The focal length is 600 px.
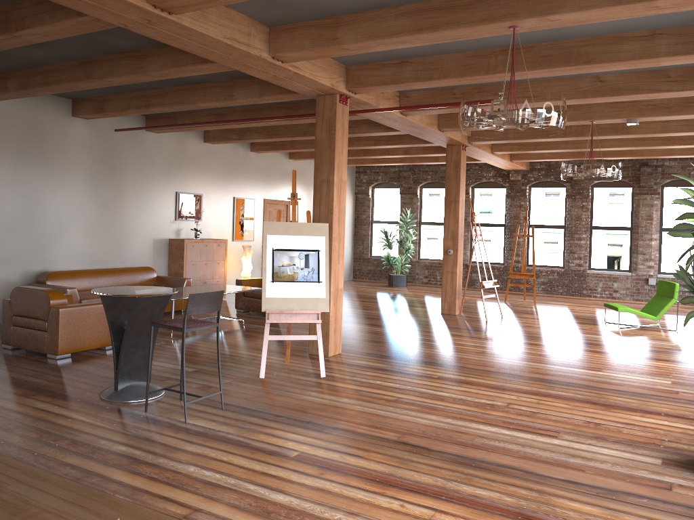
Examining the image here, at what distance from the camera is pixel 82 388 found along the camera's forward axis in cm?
542

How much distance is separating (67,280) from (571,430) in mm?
7421

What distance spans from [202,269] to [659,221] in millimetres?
10154

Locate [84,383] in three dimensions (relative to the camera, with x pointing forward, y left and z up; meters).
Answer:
(5.58, 2.44, -1.41)

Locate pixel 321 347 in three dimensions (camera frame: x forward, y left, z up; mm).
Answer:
(6140, 260, -1181)

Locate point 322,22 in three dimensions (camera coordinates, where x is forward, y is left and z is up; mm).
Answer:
(5362, 215, 1874)

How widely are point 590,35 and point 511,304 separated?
26.3 ft

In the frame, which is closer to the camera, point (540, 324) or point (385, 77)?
point (385, 77)

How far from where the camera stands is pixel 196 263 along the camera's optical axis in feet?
37.1

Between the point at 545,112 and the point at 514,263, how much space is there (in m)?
11.3

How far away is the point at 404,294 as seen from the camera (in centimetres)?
1409

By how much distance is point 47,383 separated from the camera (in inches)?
218

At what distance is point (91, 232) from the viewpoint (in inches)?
384

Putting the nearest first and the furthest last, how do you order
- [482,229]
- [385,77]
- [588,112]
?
[385,77] → [588,112] → [482,229]

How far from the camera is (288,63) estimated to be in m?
5.94

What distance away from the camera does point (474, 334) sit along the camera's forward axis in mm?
8927

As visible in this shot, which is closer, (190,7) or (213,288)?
(190,7)

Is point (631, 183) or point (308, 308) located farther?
point (631, 183)

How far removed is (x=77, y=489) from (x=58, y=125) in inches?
325

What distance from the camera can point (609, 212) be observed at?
46.7ft

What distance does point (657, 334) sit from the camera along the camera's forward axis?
30.8 feet

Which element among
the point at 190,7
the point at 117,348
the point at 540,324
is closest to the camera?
the point at 190,7

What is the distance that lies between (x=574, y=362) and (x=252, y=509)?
5.09 meters
